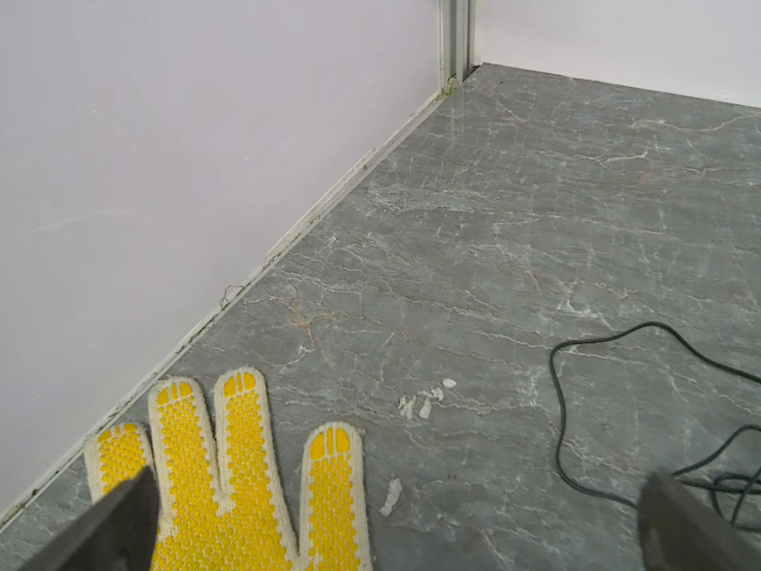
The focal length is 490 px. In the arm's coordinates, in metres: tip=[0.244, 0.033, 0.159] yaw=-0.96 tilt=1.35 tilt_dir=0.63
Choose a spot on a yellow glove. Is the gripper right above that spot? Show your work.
Yellow glove: at (239, 525)
Where the gripper would land: below the picture
Offset right in the picture ≈ -0.080 m
Offset up in the picture ≈ 0.060 m
Picture right, in the arm's axes = (cos(yaw), sin(yaw)) = (cos(-0.96), sin(-0.96)) = (0.574, -0.819)
Picture up, in the arm's axes = (-sin(yaw), cos(yaw)) = (0.819, 0.574)
Move = offset right × picture right + offset up × picture up = -0.080 × (0.574, -0.819) + 0.060 × (0.819, 0.574) = (0.003, 0.100) m
Target = tip + move = (0.244, 0.033) + (0.003, 0.100) = (0.247, 0.133) m
Distance to move = √(0.003² + 0.100²) = 0.100 m
Lined up (within 0.02 m)? 0.100 ≥ 0.02, so no
